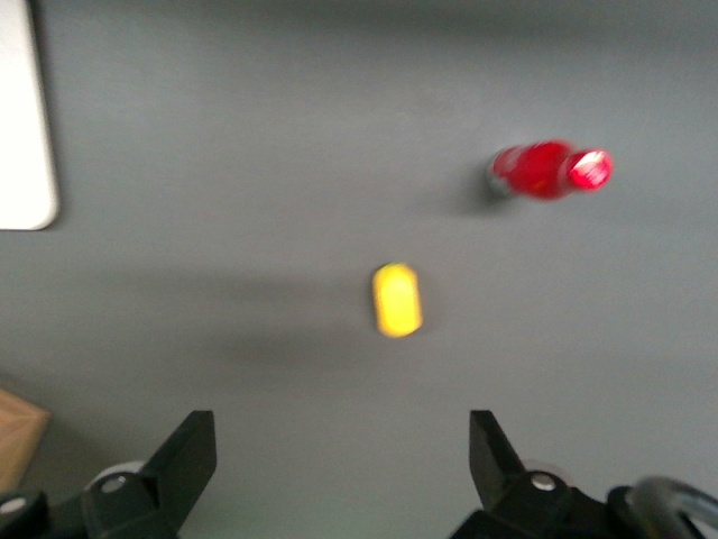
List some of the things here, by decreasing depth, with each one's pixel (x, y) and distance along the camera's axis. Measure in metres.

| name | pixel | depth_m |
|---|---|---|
| white rectangular object | [28, 190] | 0.480 |
| yellow block | [396, 295] | 0.458 |
| red bottle | [551, 170] | 0.324 |

